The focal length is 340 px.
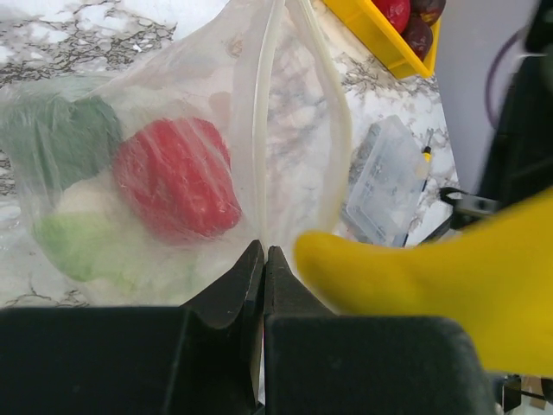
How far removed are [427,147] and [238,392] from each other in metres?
0.713

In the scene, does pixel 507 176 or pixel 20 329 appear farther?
pixel 507 176

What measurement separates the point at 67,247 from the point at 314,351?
1.001ft

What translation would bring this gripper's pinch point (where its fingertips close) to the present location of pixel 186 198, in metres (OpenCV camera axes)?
(-0.063, -0.029, 0.104)

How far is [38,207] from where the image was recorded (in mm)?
275

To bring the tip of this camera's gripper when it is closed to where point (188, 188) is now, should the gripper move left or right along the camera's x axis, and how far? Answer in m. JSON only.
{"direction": "left", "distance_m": 0.061}

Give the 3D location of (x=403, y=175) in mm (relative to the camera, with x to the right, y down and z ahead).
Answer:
(213, -61, 579)

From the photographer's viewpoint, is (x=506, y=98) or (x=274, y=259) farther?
(x=506, y=98)

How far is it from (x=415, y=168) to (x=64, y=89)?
1.714 ft

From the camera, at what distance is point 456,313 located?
0.315 ft

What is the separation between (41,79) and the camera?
0.939 ft

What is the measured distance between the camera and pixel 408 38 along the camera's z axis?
57.0 cm

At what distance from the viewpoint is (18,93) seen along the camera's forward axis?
0.276m

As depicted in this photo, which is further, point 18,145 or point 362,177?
point 362,177

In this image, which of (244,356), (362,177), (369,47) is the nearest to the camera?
(244,356)

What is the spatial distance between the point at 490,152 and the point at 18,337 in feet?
0.721

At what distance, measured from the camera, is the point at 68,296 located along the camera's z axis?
0.956 ft

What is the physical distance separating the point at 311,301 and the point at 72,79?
0.320 m

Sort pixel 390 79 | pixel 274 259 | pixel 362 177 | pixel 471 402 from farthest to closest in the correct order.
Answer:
1. pixel 390 79
2. pixel 362 177
3. pixel 274 259
4. pixel 471 402

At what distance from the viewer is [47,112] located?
276 millimetres

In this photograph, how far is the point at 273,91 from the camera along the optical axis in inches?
17.58

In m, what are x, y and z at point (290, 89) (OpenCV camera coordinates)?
(0.016, -0.168, 0.465)

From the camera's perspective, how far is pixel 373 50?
1.906 feet

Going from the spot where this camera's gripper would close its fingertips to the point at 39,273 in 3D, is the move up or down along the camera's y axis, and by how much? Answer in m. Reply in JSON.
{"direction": "down", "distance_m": 0.033}

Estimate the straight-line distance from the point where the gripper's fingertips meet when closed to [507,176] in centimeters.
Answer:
13.2

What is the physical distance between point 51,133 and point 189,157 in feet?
0.399

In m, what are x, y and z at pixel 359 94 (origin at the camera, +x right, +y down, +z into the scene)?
(0.134, -0.195, 0.563)
